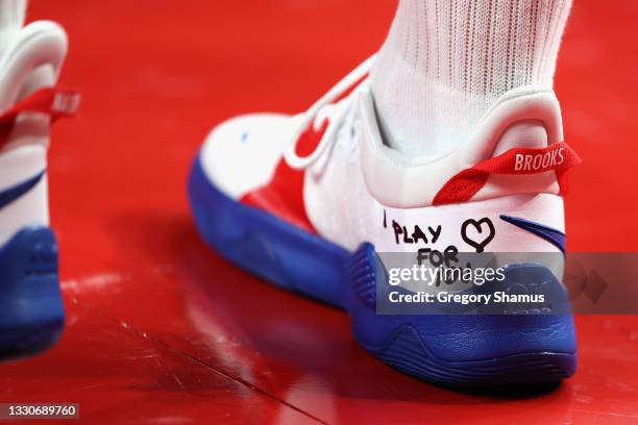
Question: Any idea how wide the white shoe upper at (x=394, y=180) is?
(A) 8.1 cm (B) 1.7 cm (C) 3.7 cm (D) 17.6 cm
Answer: (A)

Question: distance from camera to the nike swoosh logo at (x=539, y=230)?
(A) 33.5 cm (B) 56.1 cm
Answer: (B)

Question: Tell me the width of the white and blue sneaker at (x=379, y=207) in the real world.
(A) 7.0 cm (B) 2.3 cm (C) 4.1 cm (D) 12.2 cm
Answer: (D)

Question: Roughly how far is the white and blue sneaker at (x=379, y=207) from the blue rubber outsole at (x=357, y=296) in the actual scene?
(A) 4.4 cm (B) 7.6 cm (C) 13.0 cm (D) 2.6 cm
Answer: (A)

